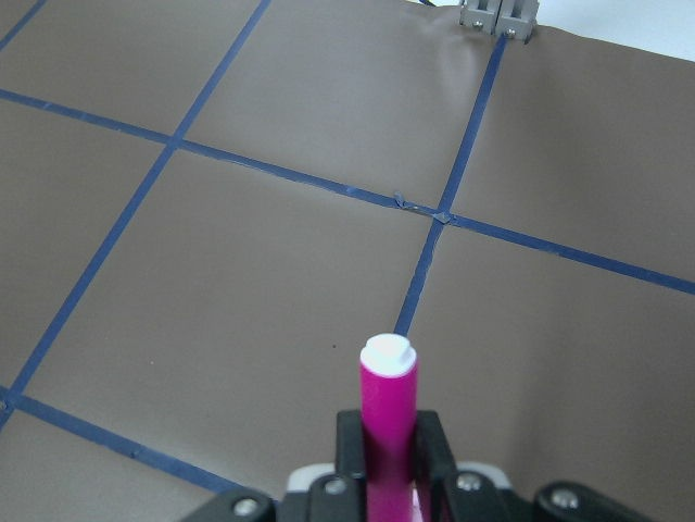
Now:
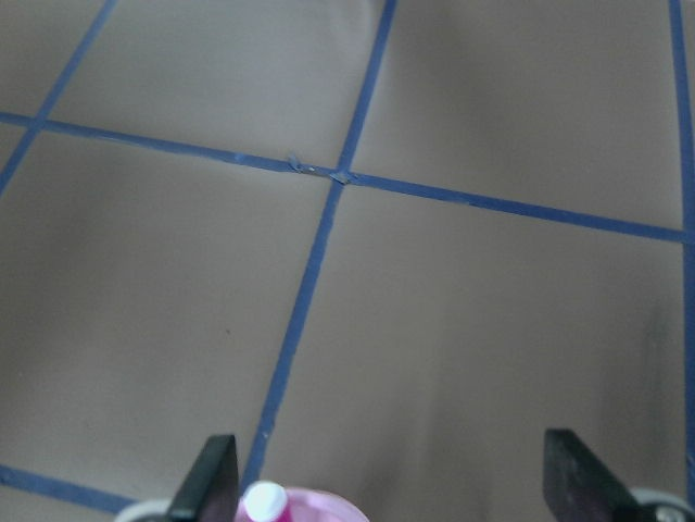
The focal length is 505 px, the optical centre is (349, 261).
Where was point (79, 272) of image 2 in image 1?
[206, 279]
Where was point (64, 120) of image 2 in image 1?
[197, 141]
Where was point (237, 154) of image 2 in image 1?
[348, 188]
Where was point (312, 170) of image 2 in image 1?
[415, 208]
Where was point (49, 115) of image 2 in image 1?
[185, 136]
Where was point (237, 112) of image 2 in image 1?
[350, 149]
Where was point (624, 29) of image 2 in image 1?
out of view
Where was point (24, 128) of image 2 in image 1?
[163, 145]
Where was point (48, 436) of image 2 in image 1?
[173, 420]
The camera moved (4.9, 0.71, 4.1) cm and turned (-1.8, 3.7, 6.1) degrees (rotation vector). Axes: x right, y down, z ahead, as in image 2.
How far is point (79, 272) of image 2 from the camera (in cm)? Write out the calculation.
Same point in image 1: (206, 279)
Lens distortion: small
Corrected for the turn = (206, 279) rotated by (1.8, -3.7, -6.1) degrees = (172, 281)
Disparity in x = 172 - 79 = 93 px
Pixels from centre = 172 - 349 = -177 px
Depth = (focal length * move right - pixels from centre * move ahead) / disparity = (505 * 4.9 - (-177) * 4.1) / 93 = (2474.5 - (-725.7)) / 93 = 3200.2 / 93 = 34.4 cm
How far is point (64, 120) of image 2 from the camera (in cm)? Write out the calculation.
Same point in image 1: (197, 141)
Lens distortion: small
Corrected for the turn = (197, 141) rotated by (1.8, -3.7, -6.1) degrees = (146, 140)
Disparity in x = 146 - 64 = 82 px
Pixels from centre = 146 - 349 = -203 px
Depth = (focal length * move right - pixels from centre * move ahead) / disparity = (505 * 4.9 - (-203) * 4.1) / 82 = (2474.5 - (-832.3)) / 82 = 3306.8 / 82 = 40.3 cm
